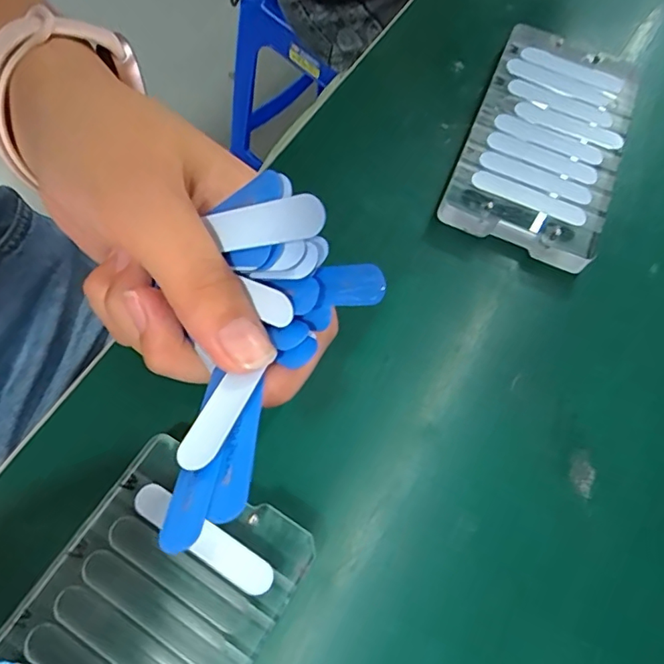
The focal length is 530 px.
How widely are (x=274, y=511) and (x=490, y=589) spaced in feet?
0.261

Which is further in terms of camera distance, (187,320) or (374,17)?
(374,17)

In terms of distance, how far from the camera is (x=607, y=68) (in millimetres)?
257

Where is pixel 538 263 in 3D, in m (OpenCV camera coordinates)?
(0.091, -0.030, 0.234)

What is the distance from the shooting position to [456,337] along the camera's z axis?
0.213 meters

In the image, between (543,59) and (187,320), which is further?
(543,59)

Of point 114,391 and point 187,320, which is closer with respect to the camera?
point 187,320

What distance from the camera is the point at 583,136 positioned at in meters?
0.244

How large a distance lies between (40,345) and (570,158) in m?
0.306

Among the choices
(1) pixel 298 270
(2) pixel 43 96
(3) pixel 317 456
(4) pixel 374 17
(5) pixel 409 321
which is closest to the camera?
(1) pixel 298 270

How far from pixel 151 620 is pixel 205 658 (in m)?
0.019

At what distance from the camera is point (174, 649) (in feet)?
0.515

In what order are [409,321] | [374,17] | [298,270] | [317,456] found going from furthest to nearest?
[374,17] > [409,321] > [317,456] > [298,270]

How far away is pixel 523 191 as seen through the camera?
23.2 centimetres

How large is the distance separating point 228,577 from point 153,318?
3.31 inches

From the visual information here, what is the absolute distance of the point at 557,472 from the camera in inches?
7.75

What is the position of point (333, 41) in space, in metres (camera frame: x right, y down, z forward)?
(0.002, -0.347, 0.632)

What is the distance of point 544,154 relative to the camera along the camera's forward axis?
237 millimetres

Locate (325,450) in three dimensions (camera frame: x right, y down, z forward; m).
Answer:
(-0.002, 0.043, 0.193)

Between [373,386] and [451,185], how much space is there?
98 mm

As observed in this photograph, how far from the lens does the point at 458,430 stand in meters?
0.199

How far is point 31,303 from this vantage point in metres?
0.328

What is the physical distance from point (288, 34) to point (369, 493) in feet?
2.290
